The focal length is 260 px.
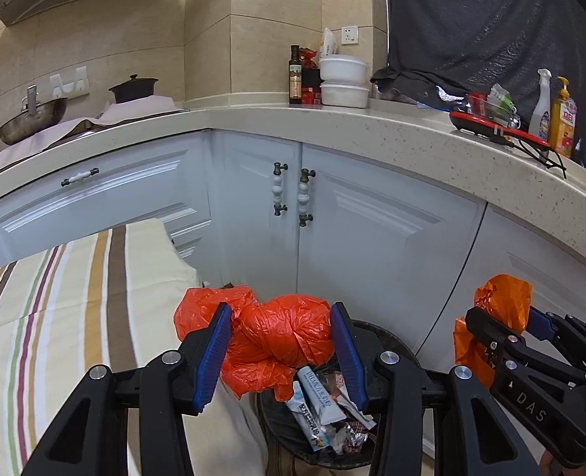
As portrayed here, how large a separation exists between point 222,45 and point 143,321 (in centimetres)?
92.3

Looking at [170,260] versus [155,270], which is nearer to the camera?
[155,270]

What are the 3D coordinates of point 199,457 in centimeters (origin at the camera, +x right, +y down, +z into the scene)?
(-6.3, 15.2, 11.8)

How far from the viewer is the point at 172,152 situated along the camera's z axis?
2.176ft

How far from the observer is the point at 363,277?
0.458 m

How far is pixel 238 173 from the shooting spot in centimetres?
67.6

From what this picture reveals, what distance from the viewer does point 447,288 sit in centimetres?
32.9

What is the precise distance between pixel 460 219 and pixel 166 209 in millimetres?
758

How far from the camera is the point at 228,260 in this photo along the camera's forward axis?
3.166ft

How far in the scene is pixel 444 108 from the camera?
2.143 feet

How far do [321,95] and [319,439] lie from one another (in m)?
1.014

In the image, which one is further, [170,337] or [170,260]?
[170,260]

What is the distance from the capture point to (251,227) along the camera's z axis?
718 millimetres

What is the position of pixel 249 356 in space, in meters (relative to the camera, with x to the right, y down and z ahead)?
(-0.021, 0.058, 0.113)

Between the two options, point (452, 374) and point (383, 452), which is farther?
point (452, 374)

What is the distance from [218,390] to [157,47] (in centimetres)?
136.6

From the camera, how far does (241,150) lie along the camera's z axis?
0.626m

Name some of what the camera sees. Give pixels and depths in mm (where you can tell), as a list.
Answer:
- speckled counter [364,123]: 317 mm
- knotted red-orange plastic bag [281,339]: 110 mm
- striped cloth [53,310]
- black trash bin [389,343]
